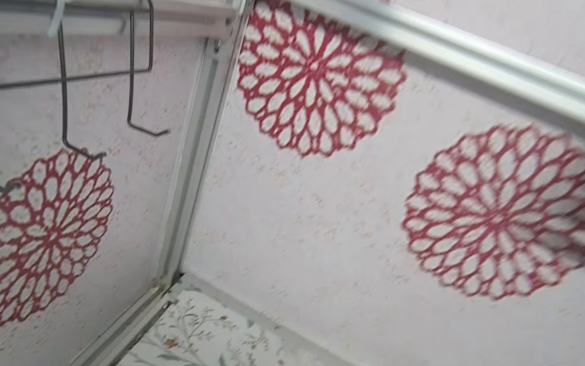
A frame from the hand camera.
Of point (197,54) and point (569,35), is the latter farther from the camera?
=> no
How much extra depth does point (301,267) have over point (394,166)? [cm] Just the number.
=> 7.3
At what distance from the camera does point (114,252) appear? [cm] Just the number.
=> 44.0
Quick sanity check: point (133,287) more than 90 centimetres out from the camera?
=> no
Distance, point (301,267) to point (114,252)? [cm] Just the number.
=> 25.6
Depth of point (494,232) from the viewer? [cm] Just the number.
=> 47.3
